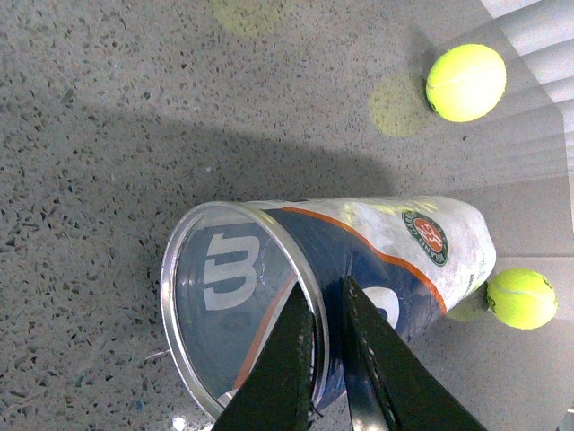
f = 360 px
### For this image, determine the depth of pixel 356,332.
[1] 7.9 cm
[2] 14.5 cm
1

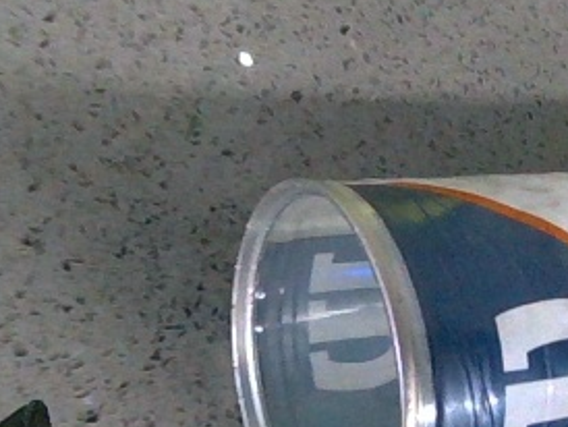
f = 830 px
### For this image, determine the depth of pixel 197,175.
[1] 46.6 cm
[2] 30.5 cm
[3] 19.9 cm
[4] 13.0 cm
3

